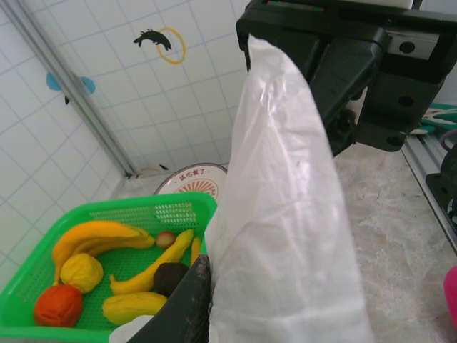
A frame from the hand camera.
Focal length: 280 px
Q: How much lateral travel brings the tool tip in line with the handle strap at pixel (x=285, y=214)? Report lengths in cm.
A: Roughly 1.2 cm right.
